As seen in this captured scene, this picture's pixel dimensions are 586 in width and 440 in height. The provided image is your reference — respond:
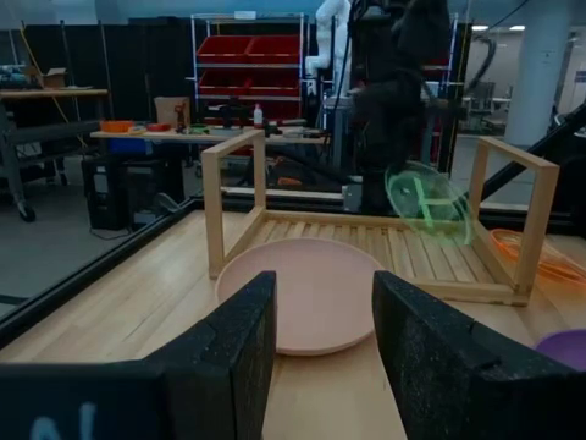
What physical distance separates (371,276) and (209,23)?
3.579 meters

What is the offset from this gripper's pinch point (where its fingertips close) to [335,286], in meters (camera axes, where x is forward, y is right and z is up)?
(0.387, 0.042, -0.063)

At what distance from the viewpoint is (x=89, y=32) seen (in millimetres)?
3831

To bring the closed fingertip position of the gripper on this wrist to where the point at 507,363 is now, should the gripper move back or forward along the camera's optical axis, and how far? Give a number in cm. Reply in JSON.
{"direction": "back", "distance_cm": 5.1}

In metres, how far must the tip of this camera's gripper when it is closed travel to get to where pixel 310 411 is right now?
0.245

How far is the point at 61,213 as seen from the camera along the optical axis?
11.619 feet

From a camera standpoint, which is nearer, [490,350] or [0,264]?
[490,350]

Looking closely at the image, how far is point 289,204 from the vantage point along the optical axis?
81.6 cm

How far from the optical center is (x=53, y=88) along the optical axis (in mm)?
3617

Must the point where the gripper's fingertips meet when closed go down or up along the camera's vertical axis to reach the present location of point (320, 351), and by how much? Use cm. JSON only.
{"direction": "down", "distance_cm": 10.4}

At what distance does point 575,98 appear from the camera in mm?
3750

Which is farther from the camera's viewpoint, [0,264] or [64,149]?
[64,149]

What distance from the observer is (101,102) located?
12.243 ft

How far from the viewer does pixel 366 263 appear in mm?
500

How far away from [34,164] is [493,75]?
4493 mm

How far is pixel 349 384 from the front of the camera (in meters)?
0.343

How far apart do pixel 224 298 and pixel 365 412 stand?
202 mm

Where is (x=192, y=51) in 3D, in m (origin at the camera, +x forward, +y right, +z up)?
(3.713, -0.944, 1.573)

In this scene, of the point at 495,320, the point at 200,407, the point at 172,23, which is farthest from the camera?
the point at 172,23

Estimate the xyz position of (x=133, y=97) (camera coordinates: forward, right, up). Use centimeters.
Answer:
(394.3, -158.7, 122.2)

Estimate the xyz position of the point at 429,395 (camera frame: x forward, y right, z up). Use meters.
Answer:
(0.072, 0.025, -0.032)

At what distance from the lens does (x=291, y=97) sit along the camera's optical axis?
131.73 inches

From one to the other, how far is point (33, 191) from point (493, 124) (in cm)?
483.5

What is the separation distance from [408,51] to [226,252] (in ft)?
1.168

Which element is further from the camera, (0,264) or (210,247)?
(0,264)

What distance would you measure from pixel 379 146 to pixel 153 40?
3828 millimetres

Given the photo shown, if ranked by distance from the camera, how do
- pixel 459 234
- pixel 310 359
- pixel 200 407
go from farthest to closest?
1. pixel 459 234
2. pixel 310 359
3. pixel 200 407
